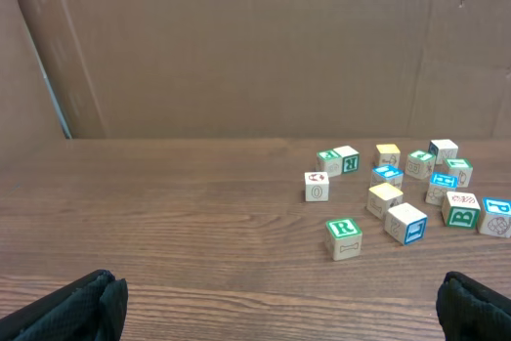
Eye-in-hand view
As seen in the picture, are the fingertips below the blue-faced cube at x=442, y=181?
yes
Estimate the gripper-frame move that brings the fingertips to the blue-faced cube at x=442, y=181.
21.6 cm to the right, 10.8 cm down, 28.4 cm forward
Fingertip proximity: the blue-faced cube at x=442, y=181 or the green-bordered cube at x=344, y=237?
the green-bordered cube
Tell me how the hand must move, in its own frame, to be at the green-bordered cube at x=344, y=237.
7.5 cm to the right, 12.4 cm down, 19.0 cm forward
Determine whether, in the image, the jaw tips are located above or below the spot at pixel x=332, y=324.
above
